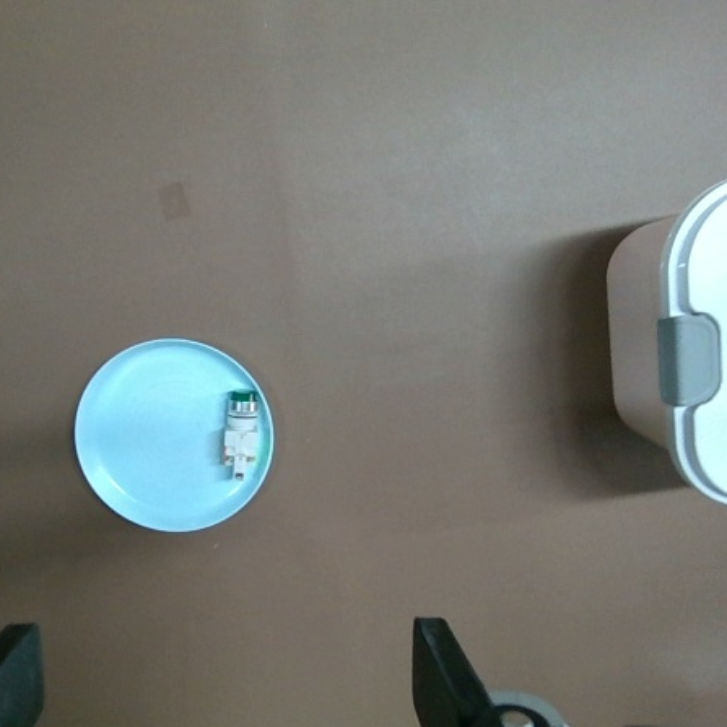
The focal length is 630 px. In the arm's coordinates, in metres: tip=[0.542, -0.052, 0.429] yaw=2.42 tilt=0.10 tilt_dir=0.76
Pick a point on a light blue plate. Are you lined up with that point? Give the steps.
Light blue plate: pixel (152, 410)
Going straight down, the gripper lands at: (263, 378)
Error right in the image ≈ -0.106 m
Error up in the image ≈ -0.028 m
Image right, in the arm's axes = (cos(yaw), sin(yaw)) = (cos(2.42), sin(2.42)) = (-0.751, 0.661)
Image up, in the arm's axes = (-sin(yaw), cos(yaw)) = (-0.661, -0.751)
Move = error right × image right + error up × image up = -0.106 × (-0.751, 0.661) + (-0.028) × (-0.661, -0.751) = (0.098, -0.049) m
Goal = tip + move = (0.542, -0.052) + (0.098, -0.049) = (0.640, -0.101) m
Length of the move = √(0.098² + (-0.049)²) = 0.110 m
Lined up (within 0.02 m)? 0.110 ≥ 0.02, so no
